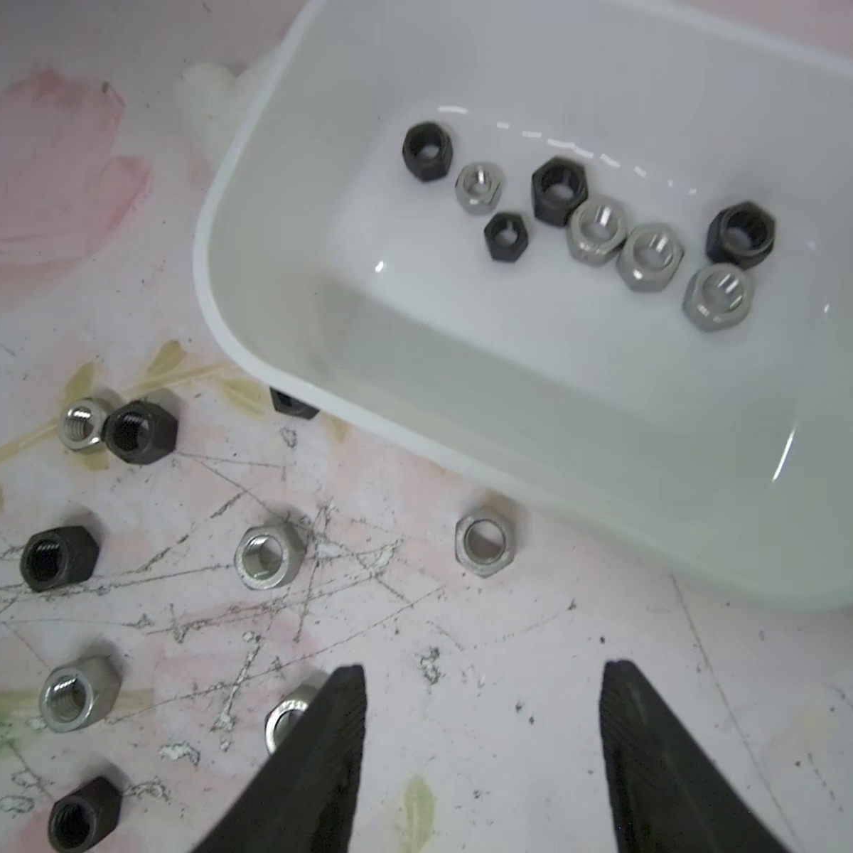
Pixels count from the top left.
**Turn the image upside down: which of the matte black hexagonal nut at (56, 555) or the silver nut at (80, 691) would now appear higher?**
the silver nut

**Picture a shutter sliding down over the image from the top. Which gets covered first: the matte black hexagonal nut at (56, 555) or the silver nut at (80, 691)?**
the matte black hexagonal nut

